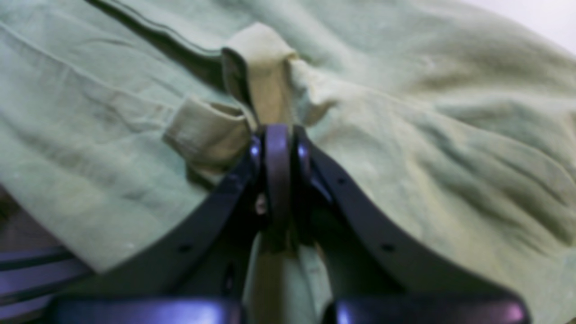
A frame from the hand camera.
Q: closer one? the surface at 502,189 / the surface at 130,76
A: Closer: the surface at 502,189
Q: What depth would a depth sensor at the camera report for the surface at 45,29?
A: It's about 0.144 metres away.
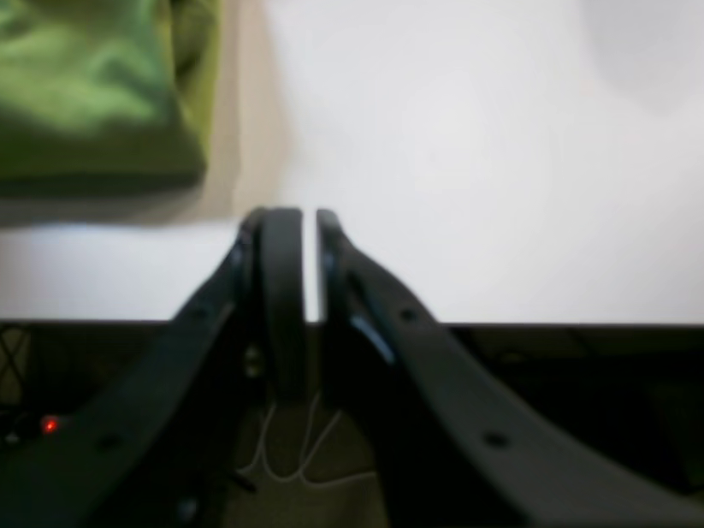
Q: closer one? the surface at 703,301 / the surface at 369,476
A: Closer: the surface at 703,301
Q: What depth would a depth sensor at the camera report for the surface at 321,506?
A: It's about 0.834 metres away.
